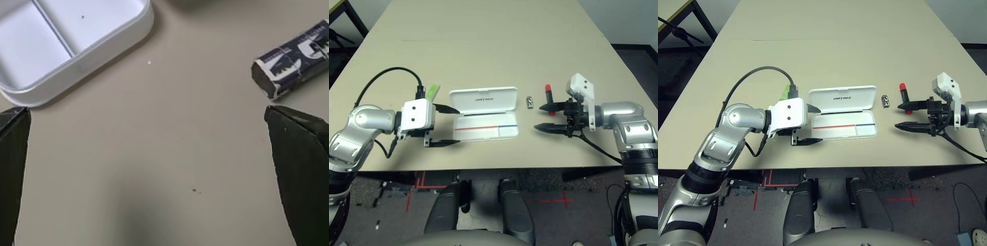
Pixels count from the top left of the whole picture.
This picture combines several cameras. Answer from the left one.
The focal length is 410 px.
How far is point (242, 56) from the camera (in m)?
0.19
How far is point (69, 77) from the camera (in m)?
0.19
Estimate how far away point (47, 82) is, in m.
0.19
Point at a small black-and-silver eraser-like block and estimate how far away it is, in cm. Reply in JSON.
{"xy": [304, 58], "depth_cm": 17.3}
